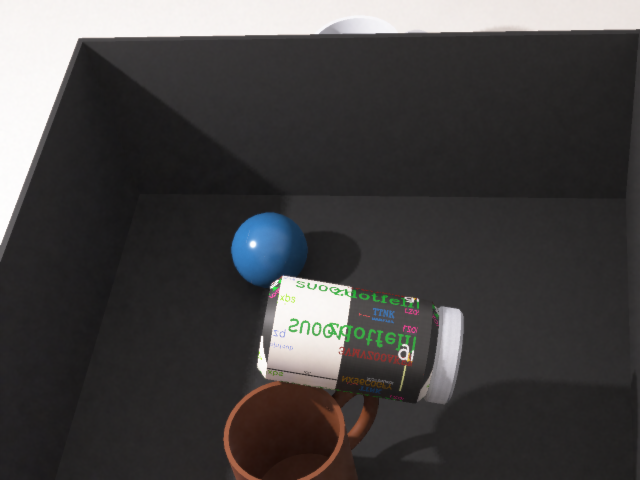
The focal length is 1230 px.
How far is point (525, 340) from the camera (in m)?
0.874
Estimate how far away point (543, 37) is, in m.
0.830
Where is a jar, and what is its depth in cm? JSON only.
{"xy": [360, 341], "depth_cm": 72.7}
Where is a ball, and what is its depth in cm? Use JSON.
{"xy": [269, 249], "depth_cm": 89.4}
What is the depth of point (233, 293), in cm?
93.7
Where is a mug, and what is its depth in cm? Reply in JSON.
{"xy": [294, 434], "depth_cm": 81.6}
